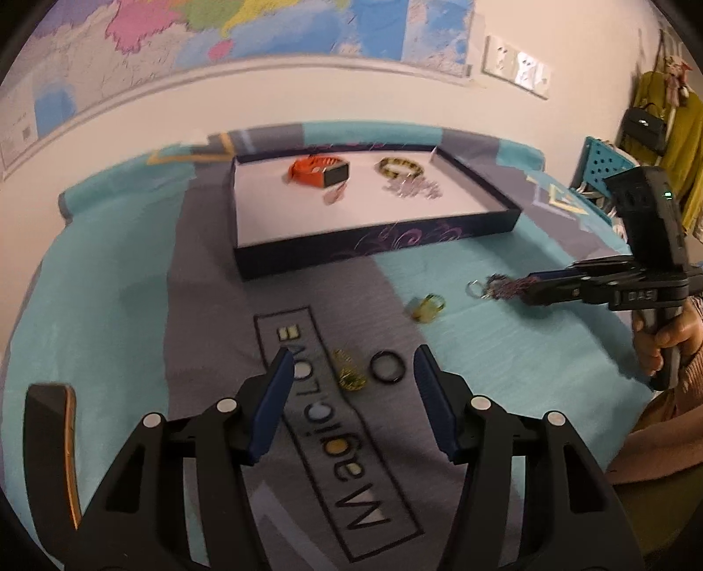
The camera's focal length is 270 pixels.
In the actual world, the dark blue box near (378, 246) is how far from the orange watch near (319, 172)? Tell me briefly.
0.118 m

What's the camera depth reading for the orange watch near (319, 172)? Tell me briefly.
About 0.271 m.

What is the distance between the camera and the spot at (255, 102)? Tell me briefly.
Its depth is about 0.305 m.

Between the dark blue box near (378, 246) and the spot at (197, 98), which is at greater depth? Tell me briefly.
The spot at (197, 98) lies farther out.

